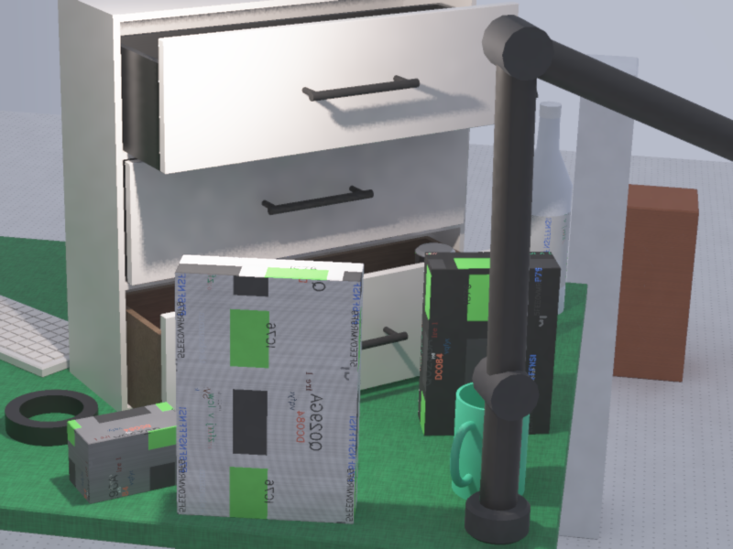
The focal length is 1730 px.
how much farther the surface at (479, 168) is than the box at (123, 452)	4.55 metres
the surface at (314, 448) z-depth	1.83 metres
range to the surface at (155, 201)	2.02 metres
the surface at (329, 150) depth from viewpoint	2.14 metres
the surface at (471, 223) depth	5.82 metres
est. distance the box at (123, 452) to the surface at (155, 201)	0.31 metres
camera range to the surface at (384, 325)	2.16 metres
